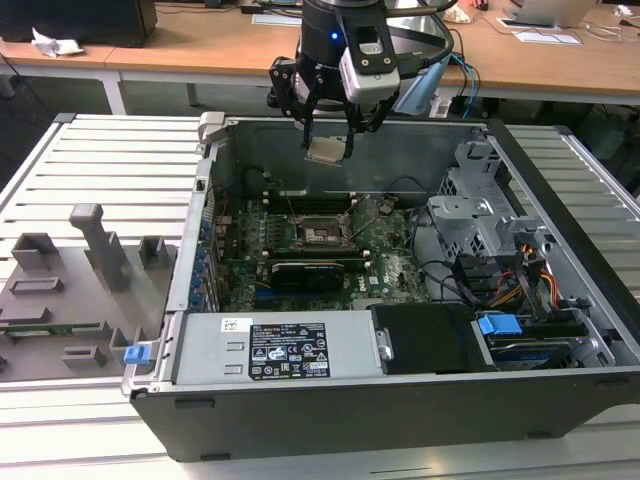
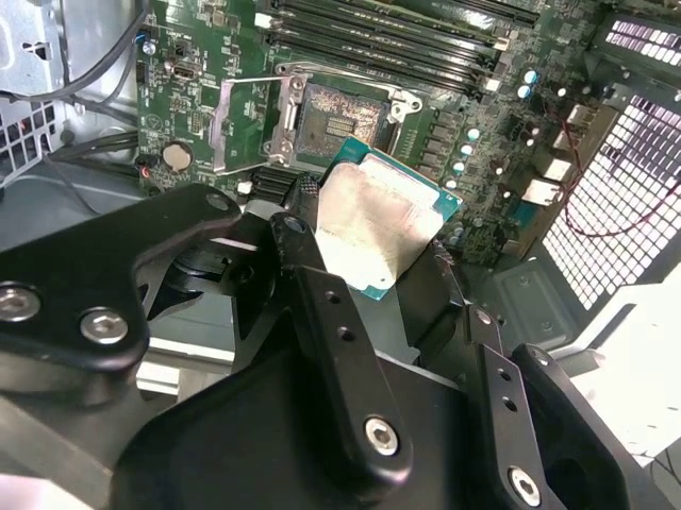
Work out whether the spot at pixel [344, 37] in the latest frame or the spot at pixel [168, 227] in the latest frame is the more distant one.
The spot at pixel [344, 37] in the latest frame
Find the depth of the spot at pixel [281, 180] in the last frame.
Around 12.8 inches
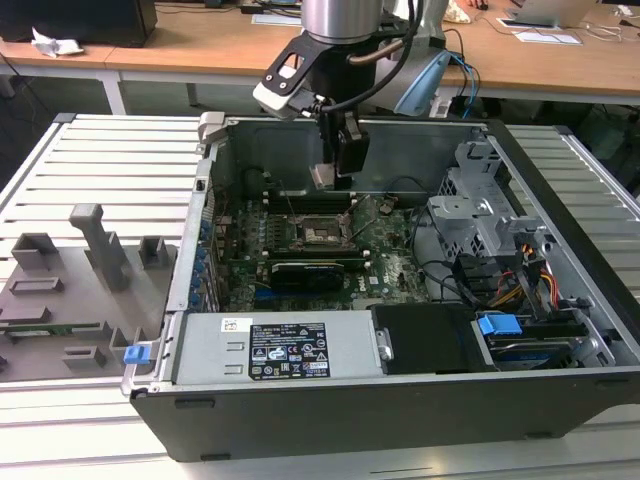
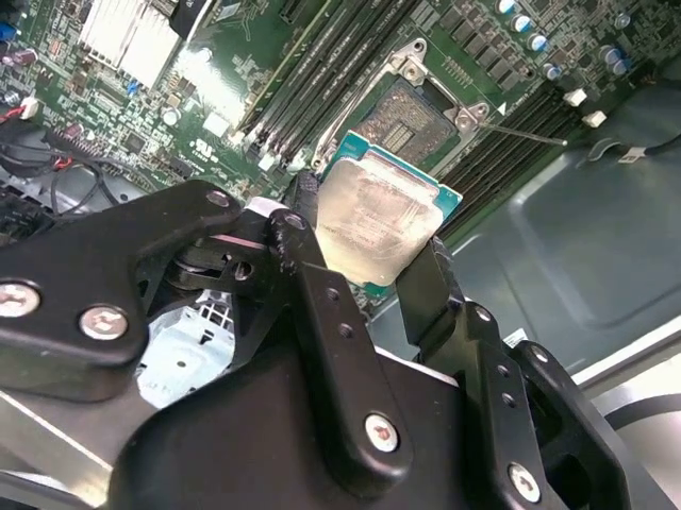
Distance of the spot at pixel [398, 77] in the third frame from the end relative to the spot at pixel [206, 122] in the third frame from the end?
Around 5.4 inches
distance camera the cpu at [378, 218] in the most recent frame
Around 5.6 inches
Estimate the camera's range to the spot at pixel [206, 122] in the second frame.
Around 11.9 inches
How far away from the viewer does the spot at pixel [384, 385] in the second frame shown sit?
Around 2.8 inches
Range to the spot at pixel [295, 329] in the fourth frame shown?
Around 3.3 inches
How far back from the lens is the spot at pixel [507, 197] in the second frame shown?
Around 13.0 inches
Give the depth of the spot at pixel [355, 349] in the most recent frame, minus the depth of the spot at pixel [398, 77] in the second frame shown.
-8.0 inches
